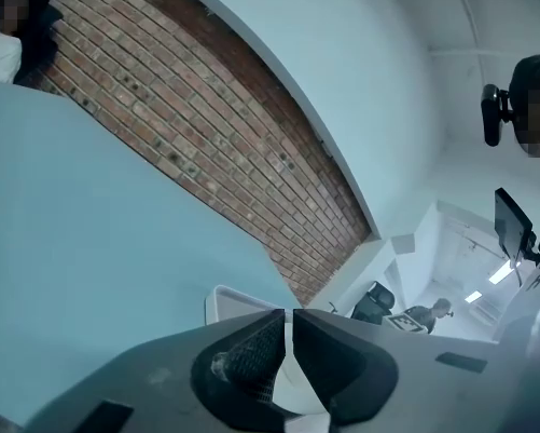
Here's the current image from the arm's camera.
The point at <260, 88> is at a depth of 67.1 cm.
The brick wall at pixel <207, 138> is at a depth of 68.0 cm.
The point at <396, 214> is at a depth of 125.1 cm.
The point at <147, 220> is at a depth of 31.3 cm.
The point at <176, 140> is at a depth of 63.2 cm.
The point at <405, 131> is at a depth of 95.2 cm.
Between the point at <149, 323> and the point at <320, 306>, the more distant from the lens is the point at <320, 306>.
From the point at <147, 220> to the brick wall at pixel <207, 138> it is 50.8 cm.
